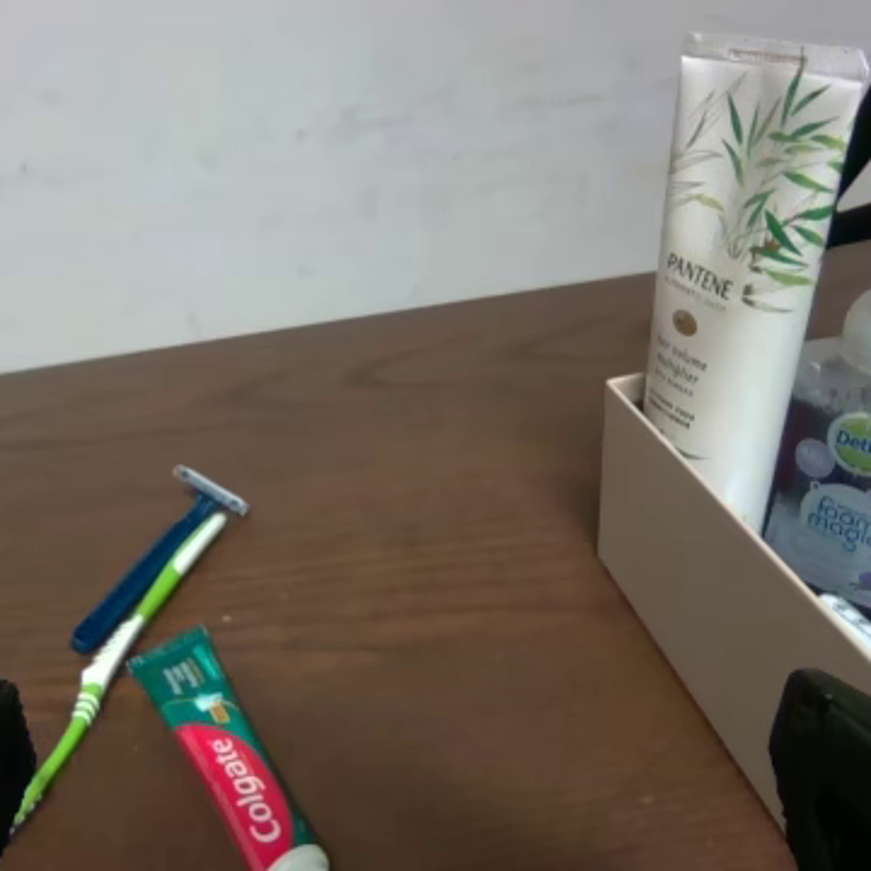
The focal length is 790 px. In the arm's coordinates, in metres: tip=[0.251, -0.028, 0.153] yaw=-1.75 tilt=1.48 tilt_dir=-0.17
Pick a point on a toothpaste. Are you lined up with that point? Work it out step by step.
Toothpaste: at (226, 780)
Spot straight below the gripper: below the picture
Error right in the picture: about -0.065 m
Error up in the picture: about 0.100 m
Picture right, in the arm's axes = (cos(yaw), sin(yaw)) = (cos(-1.75), sin(-1.75)) = (-0.178, -0.984)
Picture up, in the arm's axes = (-sin(yaw), cos(yaw)) = (0.984, -0.178)
Move = error right * picture right + error up * picture up = -0.065 * (-0.178, -0.984) + 0.100 * (0.984, -0.178) = (0.110, 0.046) m
Target = tip + move = (0.251, -0.028) + (0.110, 0.046) = (0.361, 0.018) m
Distance to move = sqrt(0.110^2 + 0.046^2) = 0.119 m
Lined up (within 0.02 m)? 0.119 >= 0.02, so no
